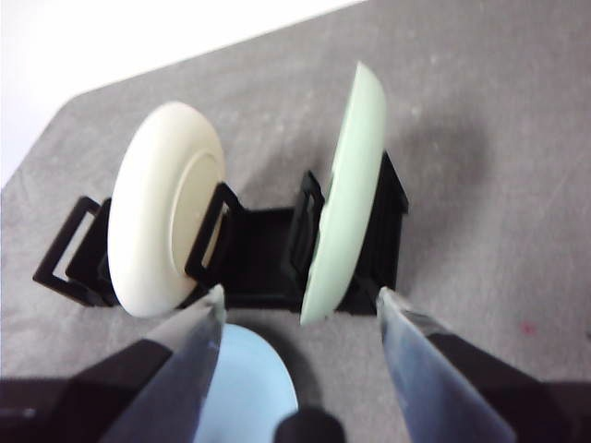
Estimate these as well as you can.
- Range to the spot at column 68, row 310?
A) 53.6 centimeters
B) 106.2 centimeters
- A
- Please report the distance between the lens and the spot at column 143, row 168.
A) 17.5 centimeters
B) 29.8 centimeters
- B
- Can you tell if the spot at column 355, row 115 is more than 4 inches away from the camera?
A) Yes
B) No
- A
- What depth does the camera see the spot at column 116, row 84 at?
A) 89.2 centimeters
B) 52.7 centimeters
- A
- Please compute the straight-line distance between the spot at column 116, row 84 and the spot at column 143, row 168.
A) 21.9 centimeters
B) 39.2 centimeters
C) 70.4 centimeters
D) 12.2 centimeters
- C
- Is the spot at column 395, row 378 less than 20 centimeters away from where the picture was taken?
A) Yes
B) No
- A
